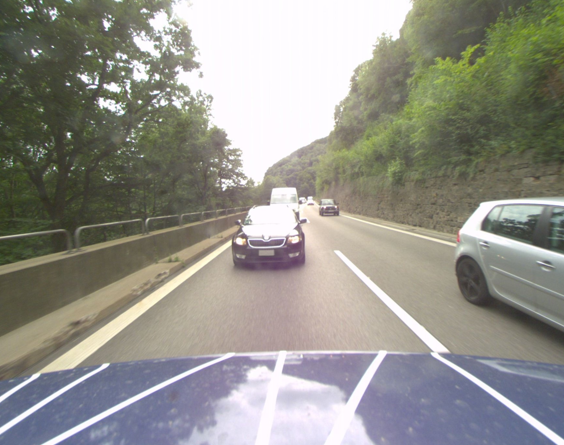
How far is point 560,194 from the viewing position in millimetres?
6817

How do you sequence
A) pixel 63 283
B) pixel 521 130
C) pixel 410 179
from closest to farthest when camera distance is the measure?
pixel 63 283, pixel 521 130, pixel 410 179

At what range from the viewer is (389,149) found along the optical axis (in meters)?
18.8

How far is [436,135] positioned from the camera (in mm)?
12073

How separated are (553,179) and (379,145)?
15.7 meters

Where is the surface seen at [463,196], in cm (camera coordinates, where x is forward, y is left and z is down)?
(1064, -661, -96)

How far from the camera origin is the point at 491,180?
9288mm

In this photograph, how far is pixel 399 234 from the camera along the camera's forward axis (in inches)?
512

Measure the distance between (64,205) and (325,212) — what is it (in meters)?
21.6

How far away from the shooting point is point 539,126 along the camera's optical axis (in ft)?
24.9

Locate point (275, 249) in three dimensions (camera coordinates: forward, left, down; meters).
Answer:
(7.90, 0.17, 0.69)

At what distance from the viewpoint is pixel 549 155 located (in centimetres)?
714

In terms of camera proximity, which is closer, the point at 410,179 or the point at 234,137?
the point at 410,179

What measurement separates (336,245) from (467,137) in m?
6.39

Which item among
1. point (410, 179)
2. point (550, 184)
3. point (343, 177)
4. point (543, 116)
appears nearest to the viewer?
point (550, 184)

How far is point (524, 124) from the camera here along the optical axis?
322 inches

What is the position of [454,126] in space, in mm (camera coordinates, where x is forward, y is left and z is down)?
(11099, -6662, -3698)

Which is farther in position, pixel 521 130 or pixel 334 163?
pixel 334 163

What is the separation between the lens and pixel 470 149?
1106cm

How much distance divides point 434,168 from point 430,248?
9.50m

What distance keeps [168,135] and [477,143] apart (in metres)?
19.3

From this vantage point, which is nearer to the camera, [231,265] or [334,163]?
[231,265]

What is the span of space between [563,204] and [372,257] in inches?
175
